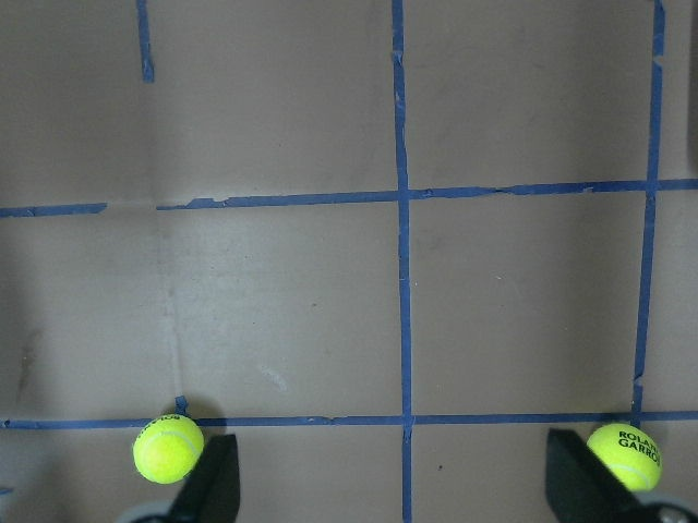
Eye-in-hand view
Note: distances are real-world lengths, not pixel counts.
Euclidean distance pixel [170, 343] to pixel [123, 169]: 7.4 in
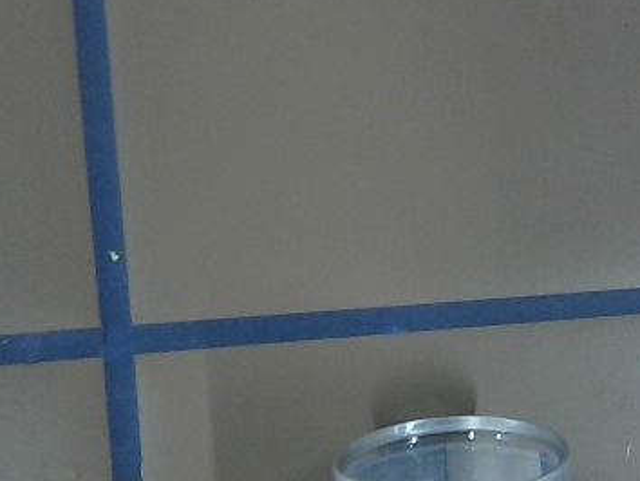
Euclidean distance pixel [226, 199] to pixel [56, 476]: 4.2 in
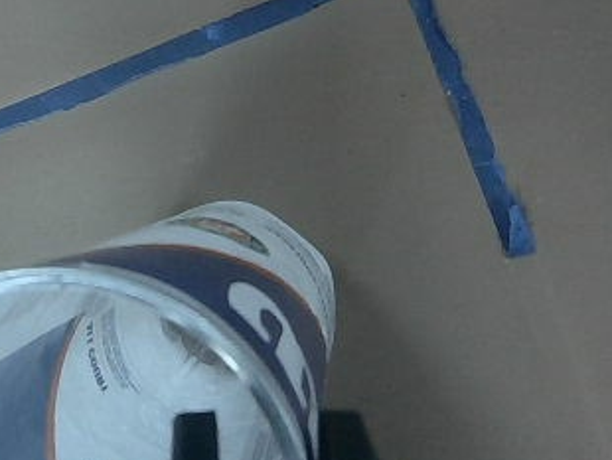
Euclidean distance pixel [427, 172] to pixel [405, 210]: 0.6 in
